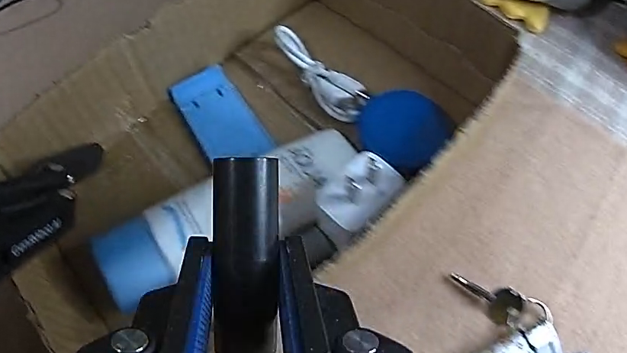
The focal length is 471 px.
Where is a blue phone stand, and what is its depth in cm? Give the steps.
Position in the image: (220, 115)
Edge pixels: (191, 136), (247, 104)
Size in the image = sqrt((247 - 191)^2 + (136 - 104)^2) = 64 px
True size ≈ 3.9 cm
Depth = focal length * true size / size in the image = 471 * 3.9 / 64 = 28.7 cm
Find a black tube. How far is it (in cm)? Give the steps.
Position in the image: (244, 248)
Edge pixels: (212, 259), (278, 259)
Size in the image = 278 - 212 = 66 px
True size ≈ 1.7 cm
Depth = focal length * true size / size in the image = 471 * 1.7 / 66 = 12.1 cm
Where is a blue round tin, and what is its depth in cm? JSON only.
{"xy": [401, 126], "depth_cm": 24.2}
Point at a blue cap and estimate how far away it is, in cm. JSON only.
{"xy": [130, 263], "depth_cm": 19.9}
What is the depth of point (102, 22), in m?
0.373
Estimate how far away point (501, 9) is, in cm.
31.6
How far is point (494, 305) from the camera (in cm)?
19.5
